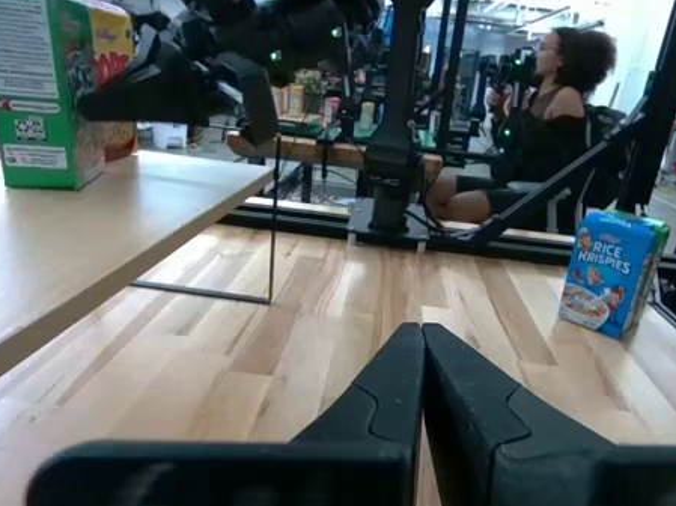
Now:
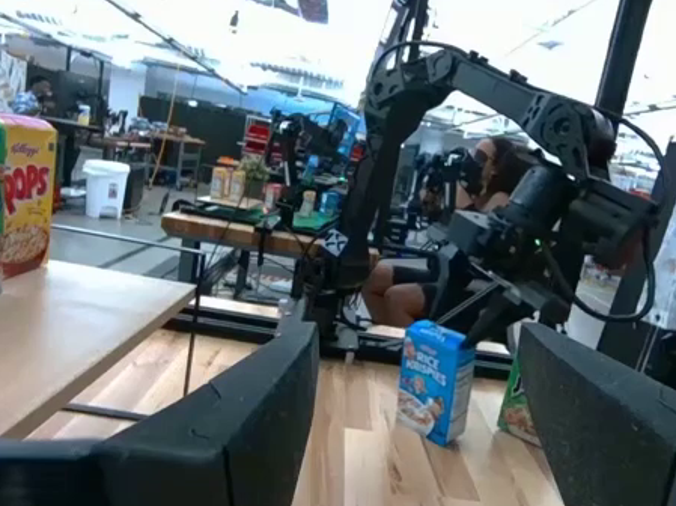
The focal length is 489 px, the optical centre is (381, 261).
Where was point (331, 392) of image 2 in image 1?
[406, 276]
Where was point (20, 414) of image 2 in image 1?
[144, 246]
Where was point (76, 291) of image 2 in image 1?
[168, 171]
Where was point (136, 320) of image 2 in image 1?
[226, 189]
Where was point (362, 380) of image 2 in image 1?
[435, 267]
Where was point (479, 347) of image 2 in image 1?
[551, 237]
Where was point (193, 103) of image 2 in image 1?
hidden
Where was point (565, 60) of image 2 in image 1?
out of view
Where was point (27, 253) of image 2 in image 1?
[120, 140]
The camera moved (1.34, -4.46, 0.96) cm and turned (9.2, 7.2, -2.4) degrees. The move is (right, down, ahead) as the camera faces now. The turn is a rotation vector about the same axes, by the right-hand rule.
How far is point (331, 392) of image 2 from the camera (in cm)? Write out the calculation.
Match in image 1: (406, 276)
Lens distortion: small
Corrected for the turn = (406, 276) rotated by (-9.2, -7.2, 2.4) degrees = (342, 356)
Disparity in y = 356 - 392 = -36 px
Pixels from centre = 356 - 261 = 95 px
Depth = (focal length * move down - pixels from centre * move ahead) / disparity = (489 * (-4.46) - 95 * 0.96) / (-36) = (-2180.94 - 91.2) / (-36) = -2272.14 / (-36) = 63.1 cm
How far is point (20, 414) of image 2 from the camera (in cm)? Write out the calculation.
Match in image 1: (144, 246)
Lens distortion: small
Corrected for the turn = (144, 246) rotated by (-9.2, -7.2, 2.4) degrees = (60, 315)
Disparity in y = 315 - 414 = -99 px
Pixels from centre = 315 - 261 = 54 px
Depth = (focal length * move down - pixels from centre * move ahead) / disparity = (489 * (-4.46) - 54 * 0.96) / (-99) = (-2180.94 - 51.84) / (-99) = -2232.78 / (-99) = 22.6 cm
